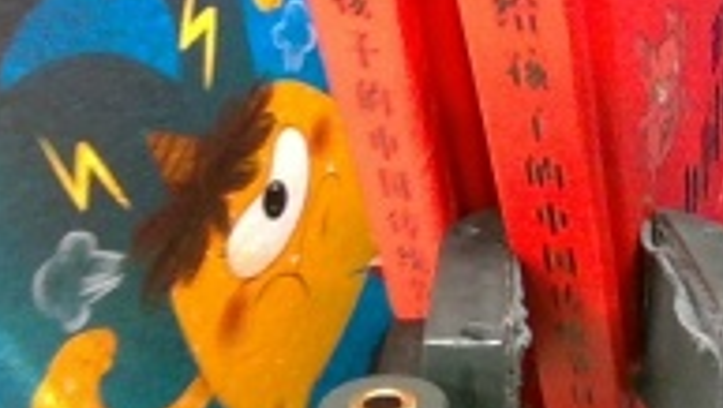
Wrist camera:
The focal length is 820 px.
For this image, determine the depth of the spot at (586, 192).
approximately 75 mm
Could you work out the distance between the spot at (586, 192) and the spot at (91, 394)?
approximately 107 mm
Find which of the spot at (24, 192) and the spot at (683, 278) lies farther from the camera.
the spot at (24, 192)
